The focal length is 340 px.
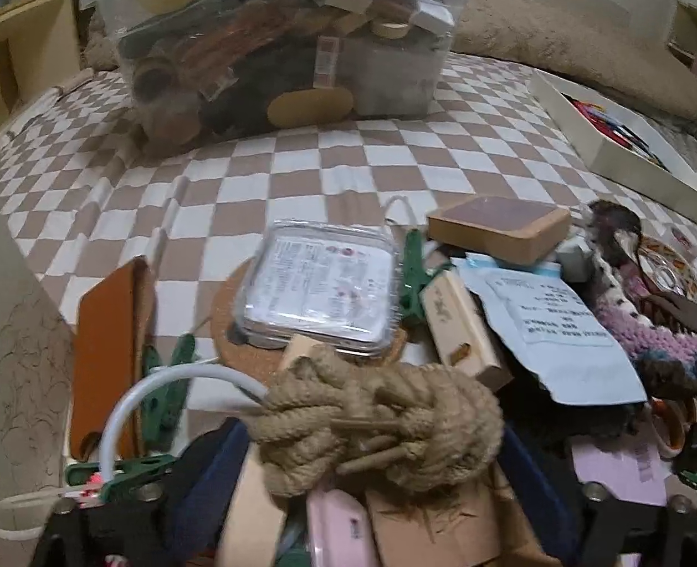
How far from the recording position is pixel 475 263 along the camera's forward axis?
163 millimetres

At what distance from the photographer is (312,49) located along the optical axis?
0.264m

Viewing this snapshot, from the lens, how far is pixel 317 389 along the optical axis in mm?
92

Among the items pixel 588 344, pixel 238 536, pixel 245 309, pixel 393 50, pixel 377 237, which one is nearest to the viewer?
pixel 238 536

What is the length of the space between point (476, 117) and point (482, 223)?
0.880 ft

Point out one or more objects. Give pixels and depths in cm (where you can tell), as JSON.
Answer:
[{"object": "clear plastic bin", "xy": [283, 44]}, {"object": "checkered bed", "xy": [273, 170], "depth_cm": 26.3}, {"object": "pink case", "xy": [343, 553], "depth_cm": 7.3}]

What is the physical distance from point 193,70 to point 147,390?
281 mm

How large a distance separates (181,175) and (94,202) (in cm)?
8.6

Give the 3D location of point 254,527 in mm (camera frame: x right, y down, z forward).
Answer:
(-30, 72, 81)

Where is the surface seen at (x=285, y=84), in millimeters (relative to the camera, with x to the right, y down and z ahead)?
(-63, -195, 288)

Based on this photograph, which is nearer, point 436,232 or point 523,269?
point 523,269

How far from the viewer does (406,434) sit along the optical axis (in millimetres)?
81

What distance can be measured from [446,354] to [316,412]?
6.1 cm

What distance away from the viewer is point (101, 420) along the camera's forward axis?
110 mm

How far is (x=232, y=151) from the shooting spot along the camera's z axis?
0.955ft

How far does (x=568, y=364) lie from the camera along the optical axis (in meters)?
0.098

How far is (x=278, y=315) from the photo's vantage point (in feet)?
0.489

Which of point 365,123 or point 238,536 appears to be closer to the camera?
point 238,536
